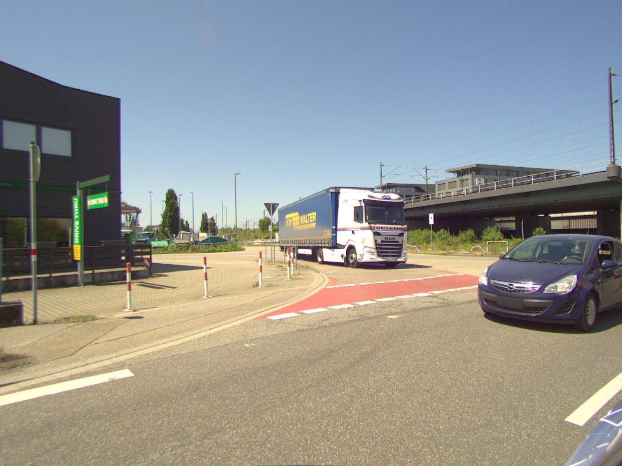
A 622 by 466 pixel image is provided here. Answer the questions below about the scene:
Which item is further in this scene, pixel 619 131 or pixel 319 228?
pixel 619 131

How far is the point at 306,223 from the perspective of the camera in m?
25.5

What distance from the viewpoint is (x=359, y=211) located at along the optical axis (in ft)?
63.7

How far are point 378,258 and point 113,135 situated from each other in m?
12.8

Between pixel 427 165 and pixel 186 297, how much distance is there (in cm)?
7441

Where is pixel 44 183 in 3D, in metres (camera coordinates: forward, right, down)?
(14.50, -10.16, -1.81)

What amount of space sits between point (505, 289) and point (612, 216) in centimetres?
6201

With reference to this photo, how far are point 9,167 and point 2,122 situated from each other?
1532 mm

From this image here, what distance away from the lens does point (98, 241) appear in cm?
1588

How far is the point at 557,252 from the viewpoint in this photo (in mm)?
7997

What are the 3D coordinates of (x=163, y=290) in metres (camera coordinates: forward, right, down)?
(11.28, -4.34, 1.62)

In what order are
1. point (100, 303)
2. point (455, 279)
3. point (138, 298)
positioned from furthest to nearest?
point (455, 279), point (138, 298), point (100, 303)

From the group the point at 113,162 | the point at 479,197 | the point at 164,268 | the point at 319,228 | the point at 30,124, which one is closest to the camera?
the point at 30,124

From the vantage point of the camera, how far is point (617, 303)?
21.9 feet

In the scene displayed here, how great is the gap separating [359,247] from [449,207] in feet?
144

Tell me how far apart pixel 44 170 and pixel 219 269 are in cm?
771

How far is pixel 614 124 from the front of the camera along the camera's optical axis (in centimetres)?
3237

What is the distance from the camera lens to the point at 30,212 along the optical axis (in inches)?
558

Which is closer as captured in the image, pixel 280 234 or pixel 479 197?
pixel 280 234

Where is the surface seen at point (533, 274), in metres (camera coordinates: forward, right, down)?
(6.19, 3.52, 0.63)

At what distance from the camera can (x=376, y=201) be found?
18.3 meters

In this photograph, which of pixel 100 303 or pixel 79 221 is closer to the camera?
pixel 100 303

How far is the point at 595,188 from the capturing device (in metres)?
36.8
